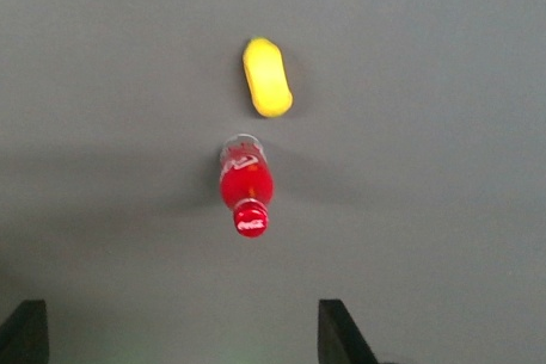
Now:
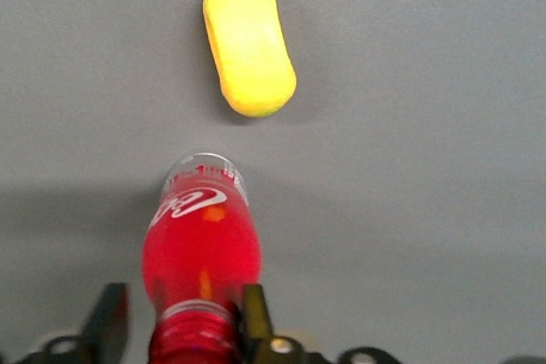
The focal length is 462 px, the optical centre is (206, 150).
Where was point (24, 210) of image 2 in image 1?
[142, 165]
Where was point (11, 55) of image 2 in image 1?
[138, 81]
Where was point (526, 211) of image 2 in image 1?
[424, 167]
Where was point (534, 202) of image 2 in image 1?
[429, 162]
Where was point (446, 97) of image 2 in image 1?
[378, 103]
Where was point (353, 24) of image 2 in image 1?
[325, 64]
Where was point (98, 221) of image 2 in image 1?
[183, 171]
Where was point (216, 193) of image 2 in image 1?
[252, 158]
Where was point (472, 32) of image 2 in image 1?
[393, 68]
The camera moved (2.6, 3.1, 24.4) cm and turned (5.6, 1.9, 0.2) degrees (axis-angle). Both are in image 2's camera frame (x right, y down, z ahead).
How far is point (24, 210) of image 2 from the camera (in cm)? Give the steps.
In image 1: (142, 165)
Lens distortion: small
Without the rotation = (142, 165) rotated by (-5.6, -1.9, -0.2) degrees = (126, 211)
Parallax in x = 126 - 24 = 102 px
Pixels from centre = 126 - 206 = -80 px
Depth = (focal length · move right - pixels from centre · move ahead) / parallax = (462 · 2.6 - (-80) · 24.4) / 102 = (1201.2 - (-1952)) / 102 = 3153.2 / 102 = 30.9 cm
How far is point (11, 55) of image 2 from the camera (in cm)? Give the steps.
In image 1: (138, 81)
Lens distortion: small
Without the rotation = (138, 81) rotated by (-5.6, -1.9, -0.2) degrees = (123, 127)
Parallax in x = 123 - 11 = 112 px
Pixels from centre = 123 - 206 = -83 px
Depth = (focal length · move right - pixels from centre · move ahead) / parallax = (462 · 2.6 - (-83) · 24.4) / 112 = (1201.2 - (-2025.2)) / 112 = 3226.4 / 112 = 28.8 cm
